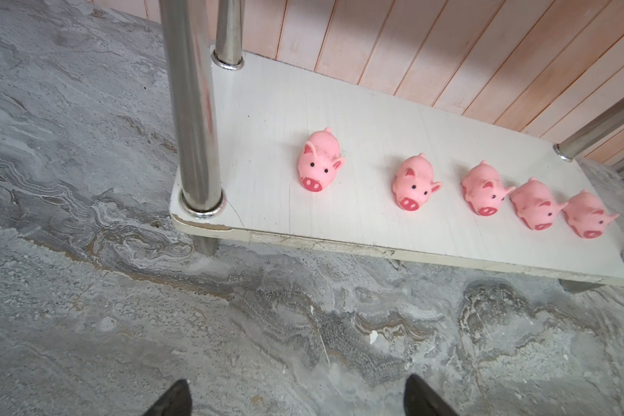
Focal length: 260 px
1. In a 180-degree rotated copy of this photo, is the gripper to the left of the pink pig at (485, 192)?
no
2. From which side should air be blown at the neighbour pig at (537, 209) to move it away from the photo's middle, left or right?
left
